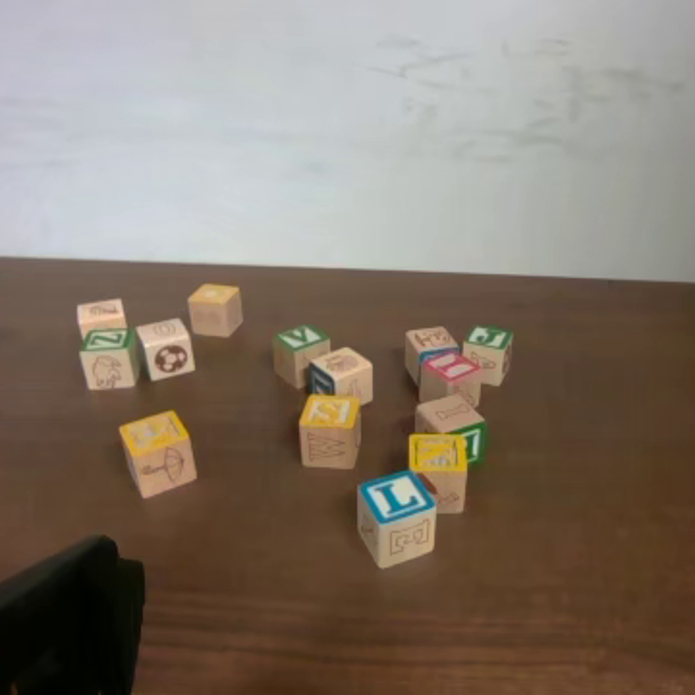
Does the TCP fall short of the yellow block seen at x=435, y=450 after 0.089 m along its heading?
[1] No
[2] Yes
2
